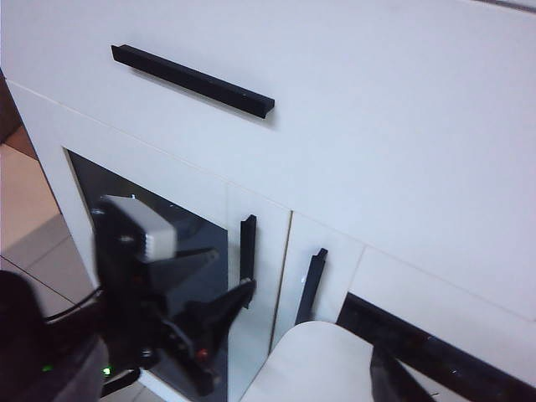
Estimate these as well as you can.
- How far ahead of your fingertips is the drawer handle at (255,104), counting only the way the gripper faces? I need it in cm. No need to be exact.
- 20 centimetres.
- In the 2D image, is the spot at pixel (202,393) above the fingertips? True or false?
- False.
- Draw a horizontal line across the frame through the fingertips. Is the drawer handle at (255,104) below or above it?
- Above.
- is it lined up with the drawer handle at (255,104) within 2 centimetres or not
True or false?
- True.
